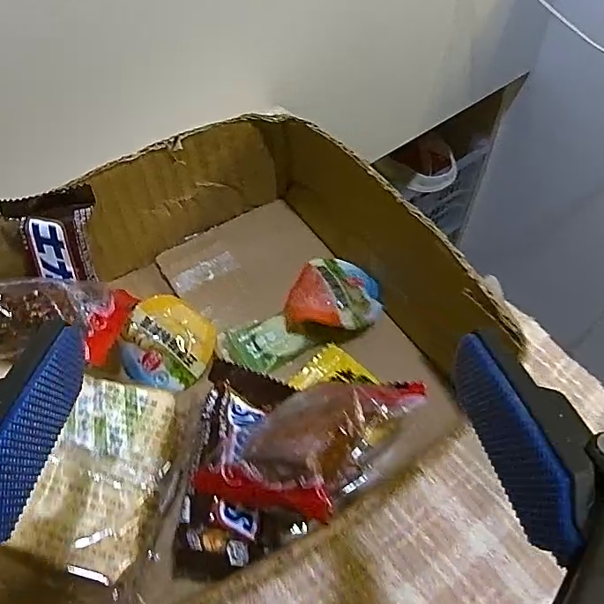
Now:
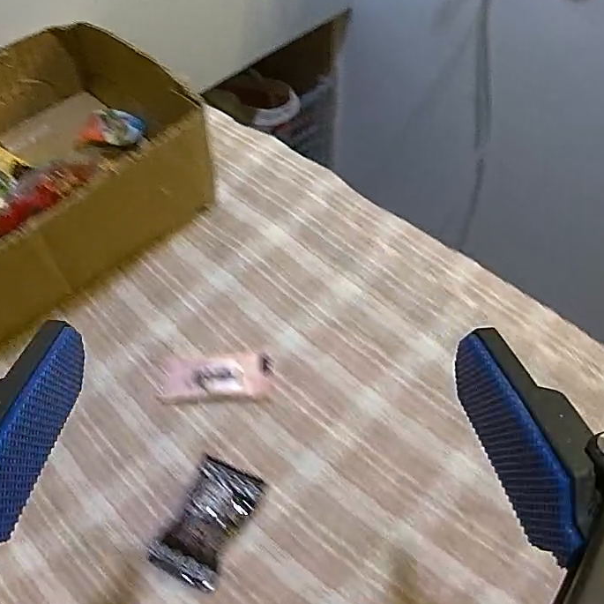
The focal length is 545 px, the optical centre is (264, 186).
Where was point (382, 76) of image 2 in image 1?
[548, 151]
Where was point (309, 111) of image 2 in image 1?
[460, 175]
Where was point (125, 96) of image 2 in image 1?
[351, 236]
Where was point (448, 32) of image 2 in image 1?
out of view
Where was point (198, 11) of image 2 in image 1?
[392, 70]
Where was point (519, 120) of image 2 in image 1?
out of view
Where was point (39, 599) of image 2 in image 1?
out of view
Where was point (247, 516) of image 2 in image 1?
out of view
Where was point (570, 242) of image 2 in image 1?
out of view
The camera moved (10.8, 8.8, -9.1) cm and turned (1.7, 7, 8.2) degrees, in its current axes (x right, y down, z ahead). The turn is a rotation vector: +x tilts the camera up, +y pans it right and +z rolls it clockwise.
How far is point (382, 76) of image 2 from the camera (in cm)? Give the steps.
Same point in image 1: (548, 151)
Lens distortion: too large to triangulate
Depth ≈ 76.6 cm
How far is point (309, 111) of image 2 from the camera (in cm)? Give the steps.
Same point in image 1: (460, 175)
Lens distortion: too large to triangulate
Depth ≈ 82.5 cm
